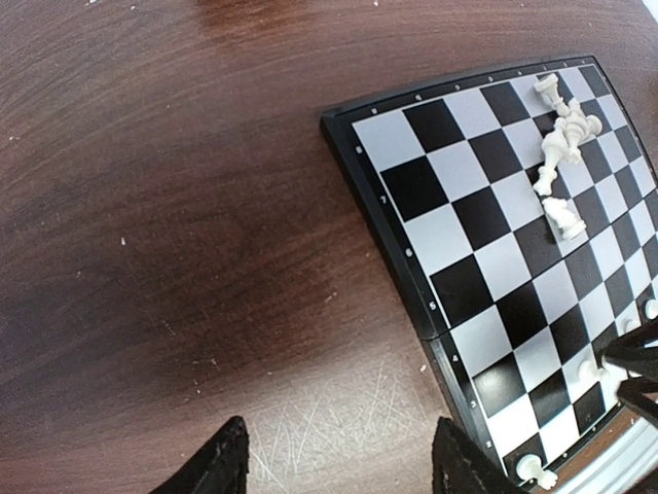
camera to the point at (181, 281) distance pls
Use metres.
The z-distance from the camera to the point at (181, 281) is 0.184 metres.
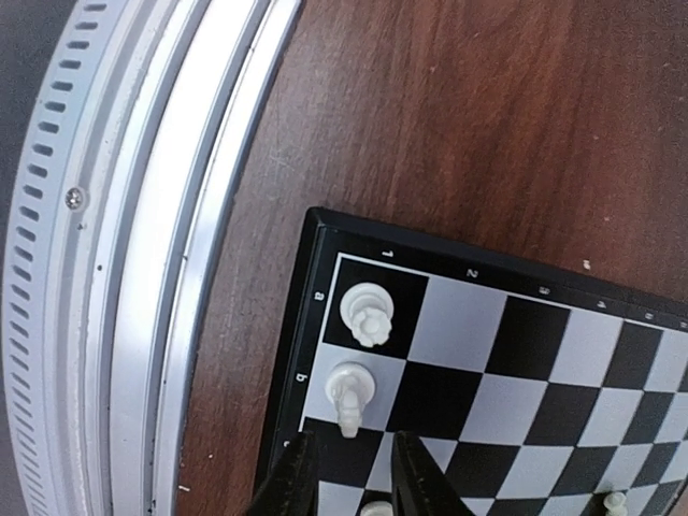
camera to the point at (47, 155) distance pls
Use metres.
The z-distance from the camera to the point at (47, 155) is 0.133 metres.
